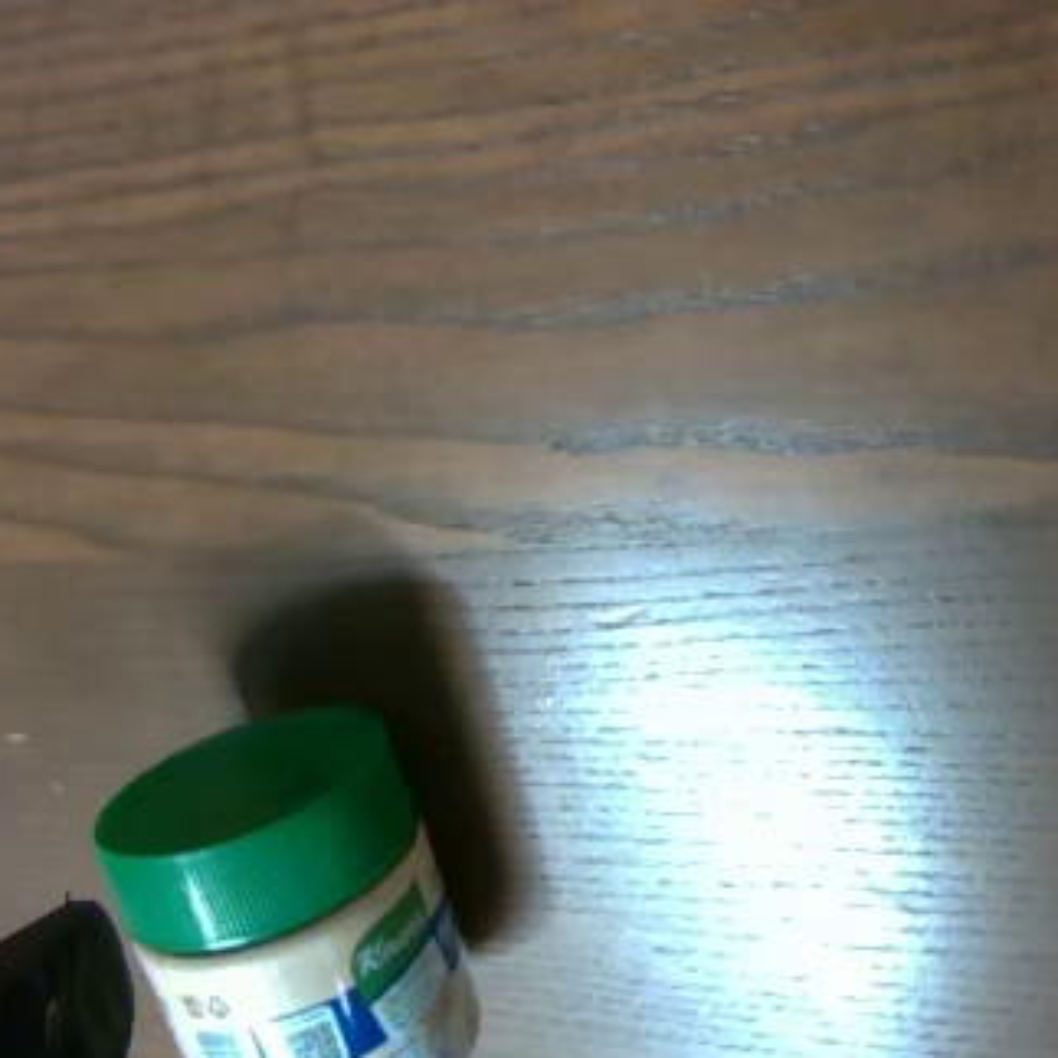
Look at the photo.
If the robot grabbed at the view's centre and missed the barcode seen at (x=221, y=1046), which way should the next attempt move, left or right? -> left
Suppose the green lid gets nudged to the right in the picture; would it end up more centred? -> yes
Reading the image from its top edge downward, does the barcode come before the green lid? -> no
